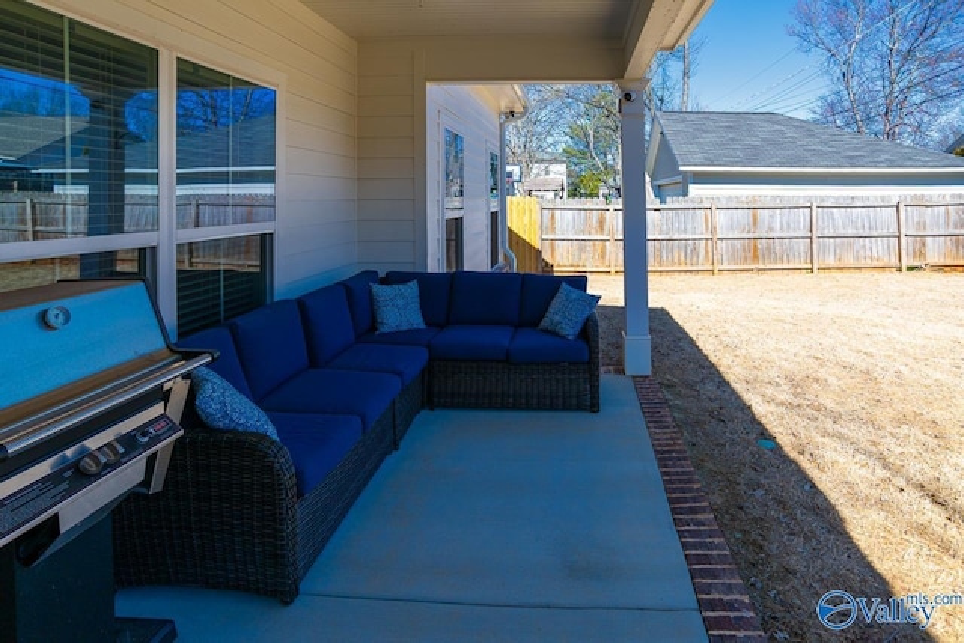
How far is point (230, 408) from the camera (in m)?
2.582
